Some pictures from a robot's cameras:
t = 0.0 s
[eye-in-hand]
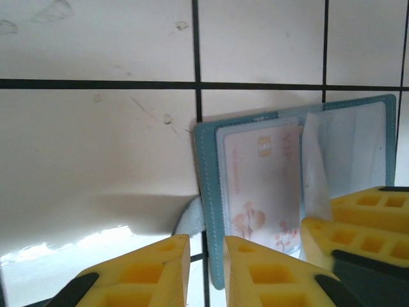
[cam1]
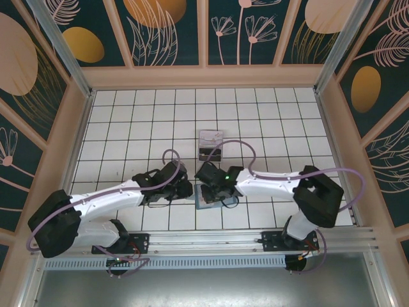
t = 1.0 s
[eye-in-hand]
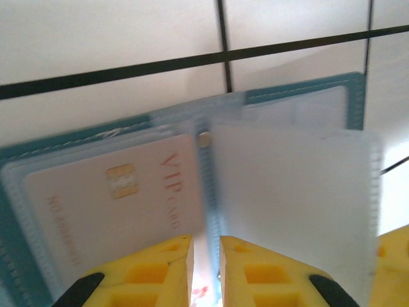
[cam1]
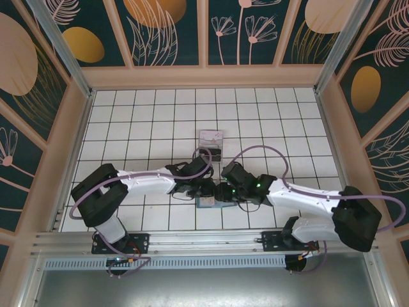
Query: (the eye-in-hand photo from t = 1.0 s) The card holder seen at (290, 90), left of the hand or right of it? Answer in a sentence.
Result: To grasp the card holder seen at (290, 90), the jaws have to slide right.
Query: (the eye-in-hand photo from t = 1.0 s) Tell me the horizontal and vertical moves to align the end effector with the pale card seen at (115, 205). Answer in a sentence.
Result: Aiming the tool tip at the pale card seen at (115, 205) without moving forward requires 3 cm left and 2 cm up.
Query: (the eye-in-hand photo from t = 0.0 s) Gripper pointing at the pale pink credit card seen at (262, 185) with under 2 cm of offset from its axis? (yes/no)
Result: No
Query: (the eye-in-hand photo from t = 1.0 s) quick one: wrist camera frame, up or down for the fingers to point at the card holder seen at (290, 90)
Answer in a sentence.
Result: To point straight at the card holder seen at (290, 90), the robot's hand shifts in its camera picture up.
